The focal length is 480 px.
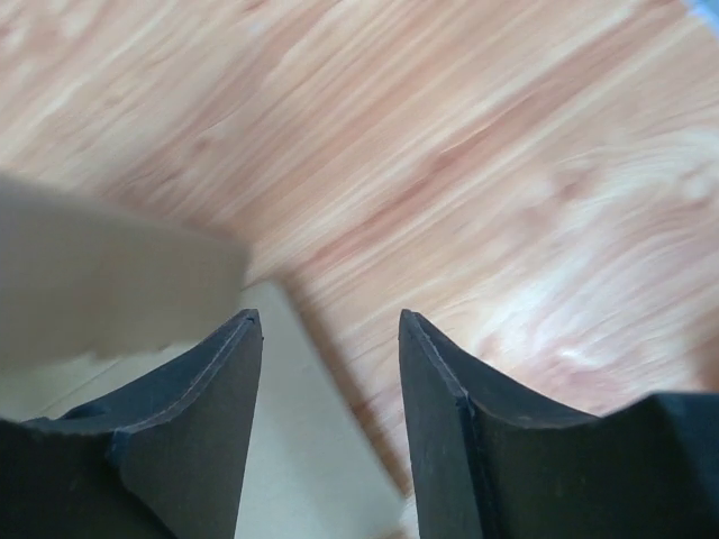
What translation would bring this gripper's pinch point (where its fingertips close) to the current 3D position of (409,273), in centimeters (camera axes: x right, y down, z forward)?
(4.5, -1.5, 14.1)

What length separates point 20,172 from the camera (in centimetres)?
35.1

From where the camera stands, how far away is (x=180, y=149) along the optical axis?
322 mm

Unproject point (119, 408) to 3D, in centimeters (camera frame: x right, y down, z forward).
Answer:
(-3.8, 2.2, 7.3)

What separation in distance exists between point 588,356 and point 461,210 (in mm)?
105

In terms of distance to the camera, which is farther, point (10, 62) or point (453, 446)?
point (10, 62)

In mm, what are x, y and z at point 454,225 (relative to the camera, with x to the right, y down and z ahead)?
(55, -26, 284)

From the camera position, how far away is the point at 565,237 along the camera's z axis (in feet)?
0.889

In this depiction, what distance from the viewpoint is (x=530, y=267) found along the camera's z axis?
27.5 centimetres

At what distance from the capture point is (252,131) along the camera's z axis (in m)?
0.311

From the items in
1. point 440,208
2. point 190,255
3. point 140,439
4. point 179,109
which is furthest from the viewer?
point 179,109

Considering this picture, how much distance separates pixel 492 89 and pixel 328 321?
16.7cm

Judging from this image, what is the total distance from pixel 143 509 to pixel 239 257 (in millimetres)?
251

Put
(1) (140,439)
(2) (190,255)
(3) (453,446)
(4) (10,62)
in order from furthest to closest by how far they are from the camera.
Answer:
1. (4) (10,62)
2. (2) (190,255)
3. (3) (453,446)
4. (1) (140,439)

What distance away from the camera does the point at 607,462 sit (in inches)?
1.67

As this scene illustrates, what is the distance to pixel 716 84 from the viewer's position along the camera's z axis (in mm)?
256

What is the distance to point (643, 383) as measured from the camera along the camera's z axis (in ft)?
0.865

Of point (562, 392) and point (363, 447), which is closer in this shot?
point (562, 392)

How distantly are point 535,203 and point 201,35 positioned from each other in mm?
242

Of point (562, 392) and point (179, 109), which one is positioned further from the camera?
point (179, 109)

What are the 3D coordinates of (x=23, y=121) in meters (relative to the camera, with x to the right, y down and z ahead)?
(-0.258, -0.114, 0.350)

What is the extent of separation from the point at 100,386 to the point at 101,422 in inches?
12.50

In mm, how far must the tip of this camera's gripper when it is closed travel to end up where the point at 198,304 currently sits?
147

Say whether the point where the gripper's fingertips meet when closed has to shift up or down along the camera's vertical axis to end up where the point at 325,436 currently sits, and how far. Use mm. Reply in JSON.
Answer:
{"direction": "down", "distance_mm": 87}

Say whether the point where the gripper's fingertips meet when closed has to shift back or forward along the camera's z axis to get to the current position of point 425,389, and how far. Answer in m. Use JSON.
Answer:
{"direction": "back", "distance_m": 0.044}

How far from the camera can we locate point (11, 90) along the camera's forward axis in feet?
1.155

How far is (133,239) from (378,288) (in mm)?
142
